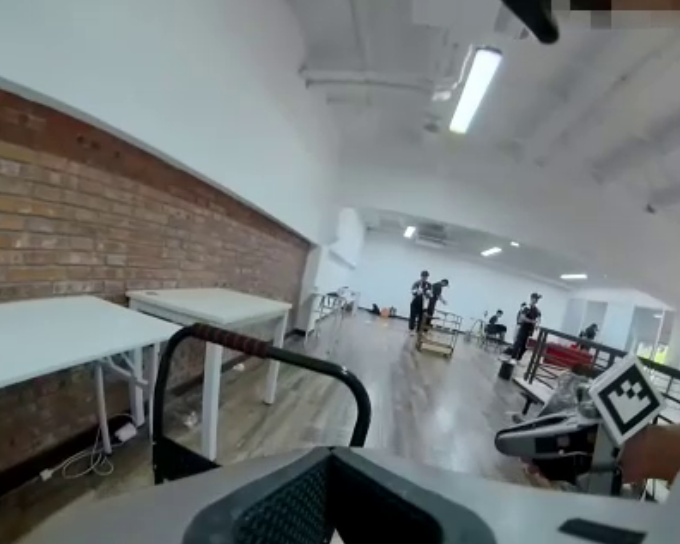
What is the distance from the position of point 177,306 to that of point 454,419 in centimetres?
229.0

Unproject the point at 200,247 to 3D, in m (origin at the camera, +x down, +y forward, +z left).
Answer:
(-0.178, 1.544, 0.884)

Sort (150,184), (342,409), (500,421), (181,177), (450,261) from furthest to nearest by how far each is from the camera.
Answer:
(450,261), (500,421), (342,409), (181,177), (150,184)

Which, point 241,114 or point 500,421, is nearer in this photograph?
point 241,114

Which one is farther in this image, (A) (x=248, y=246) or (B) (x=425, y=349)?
(B) (x=425, y=349)

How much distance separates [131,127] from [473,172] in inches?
152.37

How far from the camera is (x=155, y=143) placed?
940mm

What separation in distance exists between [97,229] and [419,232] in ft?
16.929

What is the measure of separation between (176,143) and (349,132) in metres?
3.049

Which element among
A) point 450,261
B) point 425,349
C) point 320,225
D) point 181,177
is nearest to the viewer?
point 181,177

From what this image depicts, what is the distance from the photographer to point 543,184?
3280 millimetres

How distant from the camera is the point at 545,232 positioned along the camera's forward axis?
10.655 feet

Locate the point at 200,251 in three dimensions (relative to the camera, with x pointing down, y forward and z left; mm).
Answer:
(-156, 1546, 886)

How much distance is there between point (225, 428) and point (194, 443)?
224mm

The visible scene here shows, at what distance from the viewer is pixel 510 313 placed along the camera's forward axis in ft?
16.150

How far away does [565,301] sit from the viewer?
15.180 ft

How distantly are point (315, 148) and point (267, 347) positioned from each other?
277.4cm

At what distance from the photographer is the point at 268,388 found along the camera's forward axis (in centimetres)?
165.1

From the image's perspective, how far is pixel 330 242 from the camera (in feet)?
12.761

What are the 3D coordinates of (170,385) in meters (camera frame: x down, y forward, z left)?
(0.691, 1.358, 1.090)

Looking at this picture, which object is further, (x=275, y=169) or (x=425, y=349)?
(x=425, y=349)

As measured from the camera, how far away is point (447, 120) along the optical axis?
2.695m

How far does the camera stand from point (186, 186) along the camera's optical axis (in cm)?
133.7
